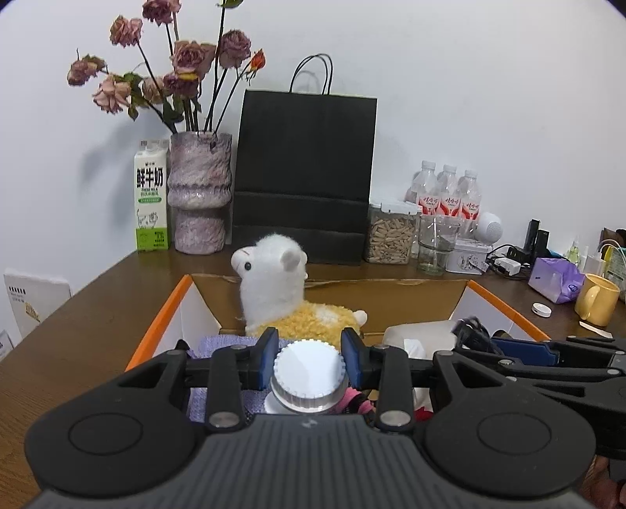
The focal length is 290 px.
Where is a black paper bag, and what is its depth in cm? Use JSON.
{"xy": [305, 176], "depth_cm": 52.6}
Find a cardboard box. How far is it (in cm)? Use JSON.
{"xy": [391, 304], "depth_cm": 32.1}
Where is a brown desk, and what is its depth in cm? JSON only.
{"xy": [98, 298], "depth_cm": 34.5}
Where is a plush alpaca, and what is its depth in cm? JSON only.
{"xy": [282, 298], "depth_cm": 23.9}
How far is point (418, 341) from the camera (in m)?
0.247
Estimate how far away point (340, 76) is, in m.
0.557
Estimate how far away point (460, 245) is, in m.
0.568
